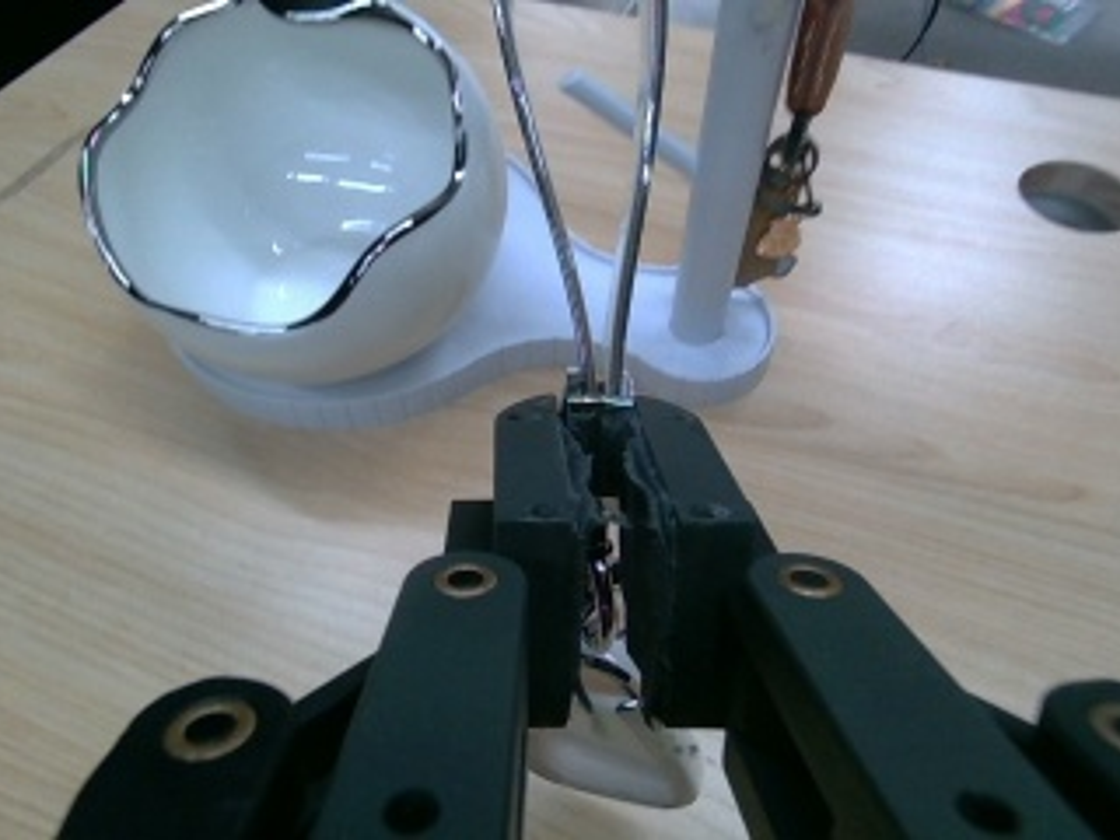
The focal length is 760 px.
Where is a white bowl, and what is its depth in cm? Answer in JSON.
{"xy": [295, 194], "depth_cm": 29.0}
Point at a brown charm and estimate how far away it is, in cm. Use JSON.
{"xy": [796, 141], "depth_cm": 22.2}
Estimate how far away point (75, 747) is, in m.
0.219
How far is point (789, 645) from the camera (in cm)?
6.3
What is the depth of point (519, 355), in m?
0.287
